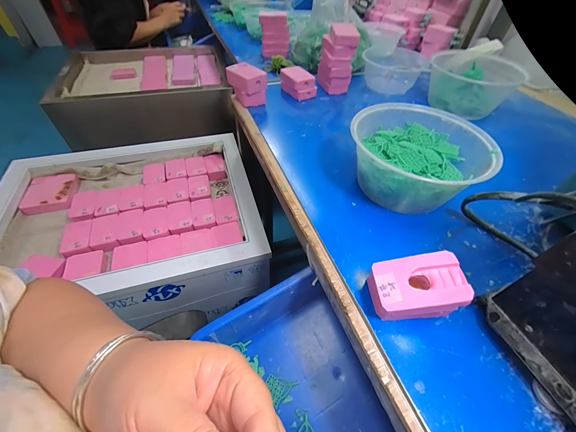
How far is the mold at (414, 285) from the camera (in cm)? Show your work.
Opposite edges: (370, 296), (466, 278)
Actual size ≈ 8.7 cm
Size in the image = √((466 − 370)² + (296 − 278)²) = 98 px
Focal length ≈ 260 px
Depth = focal length × actual size ÷ size in the image = 260 × 8.7 ÷ 98 = 23.1 cm
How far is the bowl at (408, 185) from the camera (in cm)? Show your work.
Opposite edges: (356, 157), (503, 157)
Actual size ≈ 18.9 cm
Size in the image = 503 − 356 = 147 px
Depth = focal length × actual size ÷ size in the image = 260 × 18.9 ÷ 147 = 33.4 cm
